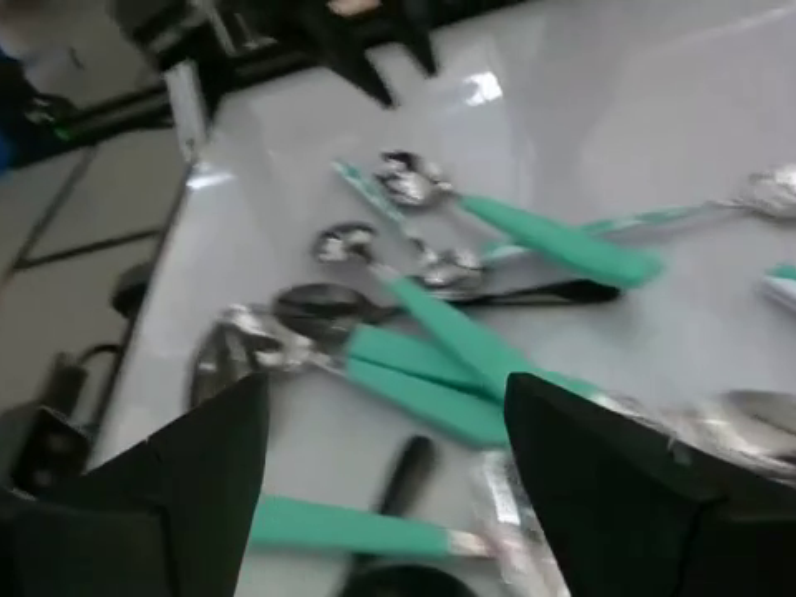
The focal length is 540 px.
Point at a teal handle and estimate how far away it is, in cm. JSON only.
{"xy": [304, 524], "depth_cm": 20.4}
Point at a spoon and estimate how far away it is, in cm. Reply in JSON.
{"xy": [322, 309], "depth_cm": 27.7}
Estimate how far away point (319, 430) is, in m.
0.249
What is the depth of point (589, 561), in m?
0.078
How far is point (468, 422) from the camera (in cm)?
21.7
